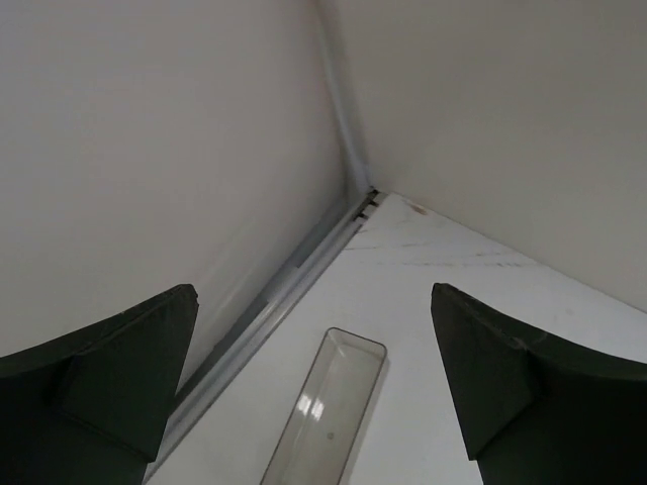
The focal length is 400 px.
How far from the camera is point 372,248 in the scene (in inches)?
23.72

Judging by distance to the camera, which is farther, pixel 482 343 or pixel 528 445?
pixel 482 343

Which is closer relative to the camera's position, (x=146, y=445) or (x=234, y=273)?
(x=146, y=445)

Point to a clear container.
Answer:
[329, 405]

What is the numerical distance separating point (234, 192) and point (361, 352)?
26.4 centimetres

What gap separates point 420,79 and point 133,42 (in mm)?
278

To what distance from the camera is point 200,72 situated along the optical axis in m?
0.37

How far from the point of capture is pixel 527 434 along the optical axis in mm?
78

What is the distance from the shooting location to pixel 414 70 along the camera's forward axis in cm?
41.8

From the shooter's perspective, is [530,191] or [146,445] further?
[530,191]

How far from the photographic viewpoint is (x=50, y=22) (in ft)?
0.88

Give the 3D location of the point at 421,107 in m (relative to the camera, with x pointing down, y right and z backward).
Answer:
(-0.163, 0.110, -0.457)

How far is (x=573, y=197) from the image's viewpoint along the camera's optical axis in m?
0.41

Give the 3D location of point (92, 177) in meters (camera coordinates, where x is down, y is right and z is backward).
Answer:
(-0.062, -0.204, -0.342)

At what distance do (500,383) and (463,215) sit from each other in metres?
0.51

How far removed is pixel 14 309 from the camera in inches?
13.55

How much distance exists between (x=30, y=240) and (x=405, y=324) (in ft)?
1.38

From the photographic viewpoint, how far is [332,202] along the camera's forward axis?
2.277ft
